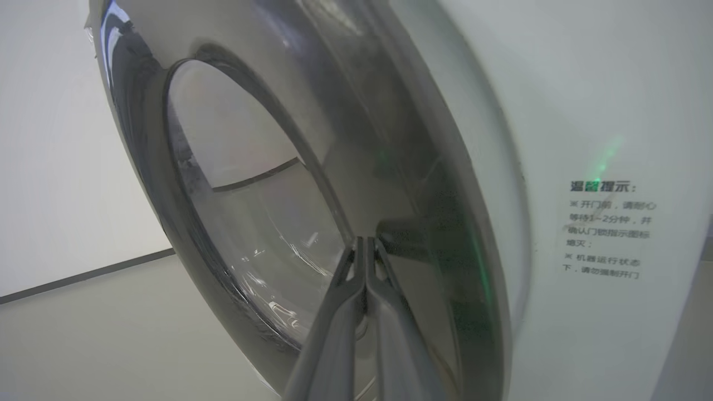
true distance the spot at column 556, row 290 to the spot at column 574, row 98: 3.1 inches
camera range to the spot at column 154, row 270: 51.9 inches
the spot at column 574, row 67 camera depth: 3.3 inches
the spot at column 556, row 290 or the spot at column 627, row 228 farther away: the spot at column 556, row 290
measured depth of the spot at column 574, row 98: 3.4 inches
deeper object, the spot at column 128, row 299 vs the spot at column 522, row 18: the spot at column 128, row 299
